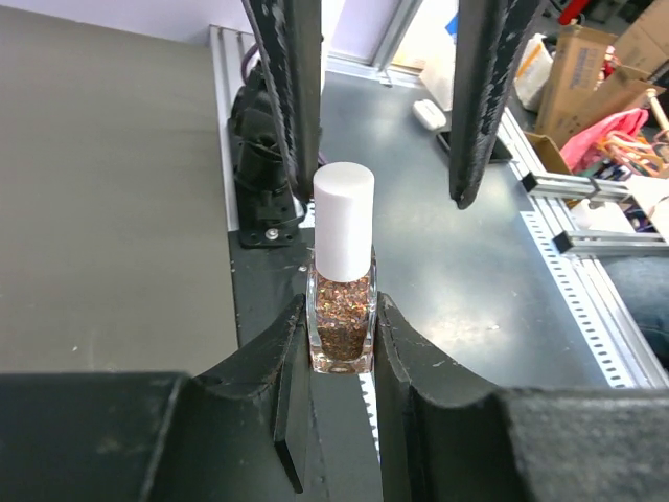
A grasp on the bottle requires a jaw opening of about 2 cm.
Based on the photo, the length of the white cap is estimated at 3 cm.
